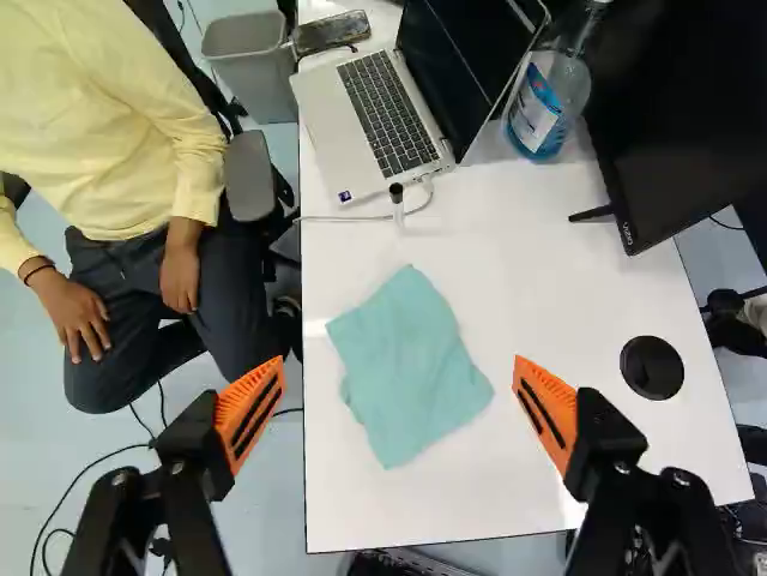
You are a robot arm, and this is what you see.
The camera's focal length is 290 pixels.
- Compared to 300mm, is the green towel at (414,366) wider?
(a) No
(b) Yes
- (a) No
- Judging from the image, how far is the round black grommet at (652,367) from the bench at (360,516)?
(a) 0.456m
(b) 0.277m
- (a) 0.456m
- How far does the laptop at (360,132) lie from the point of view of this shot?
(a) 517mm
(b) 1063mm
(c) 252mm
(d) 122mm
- (a) 517mm
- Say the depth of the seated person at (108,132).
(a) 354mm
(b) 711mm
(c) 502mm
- (c) 502mm
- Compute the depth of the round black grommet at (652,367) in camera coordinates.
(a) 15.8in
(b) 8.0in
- (a) 15.8in
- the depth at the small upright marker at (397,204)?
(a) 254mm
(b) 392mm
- (b) 392mm
